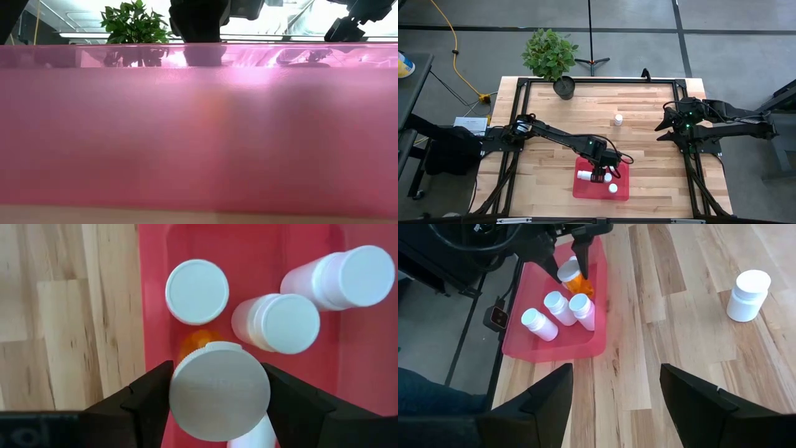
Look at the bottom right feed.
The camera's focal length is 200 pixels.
Q: The amber bottle at <576, 283> — depth? Reply in plain English.
A: The camera depth at the amber bottle at <576, 283> is 346 millimetres.
Q: Can you tell how far the point at <759, 398> is from the camera? Reply in plain English.
A: From where the picture was taken, the point at <759, 398> is about 253 millimetres away.
Q: Looking at this photo, is the point at <618, 391> or the point at <488, 320> farther from where the picture was taken? Reply in plain English.
A: In this photo, of the point at <618, 391> and the point at <488, 320>, the more distant one is the point at <488, 320>.
Q: Check which of the point at <747, 370> and the point at <441, 280> is farther from the camera. Reply in plain English.
A: Depth comparison of the point at <747, 370> and the point at <441, 280>: the farther is the point at <441, 280>.
Q: For the point at <687, 337> and the point at <603, 271>, whose distance to the camera is larger? Reply in plain English.
A: Between the point at <687, 337> and the point at <603, 271>, the object deeper in the scene is the point at <603, 271>.
